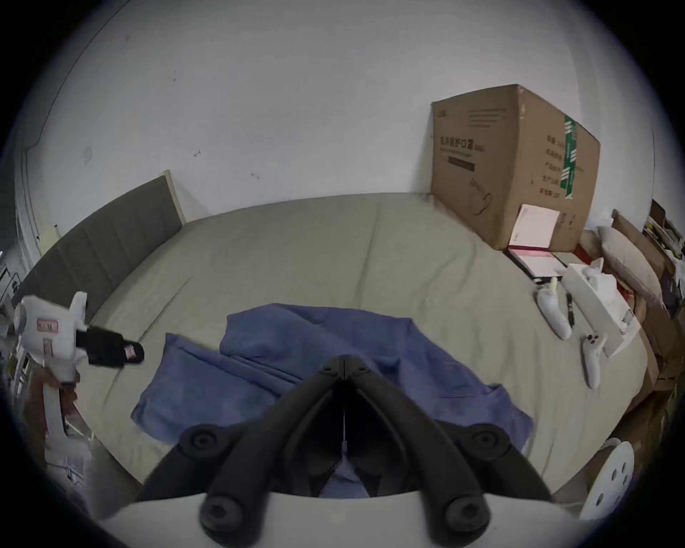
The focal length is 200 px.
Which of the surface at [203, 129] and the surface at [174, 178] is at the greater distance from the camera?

The surface at [174, 178].

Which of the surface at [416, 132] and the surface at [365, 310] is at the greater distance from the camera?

The surface at [416, 132].

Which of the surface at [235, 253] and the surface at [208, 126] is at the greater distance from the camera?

The surface at [208, 126].

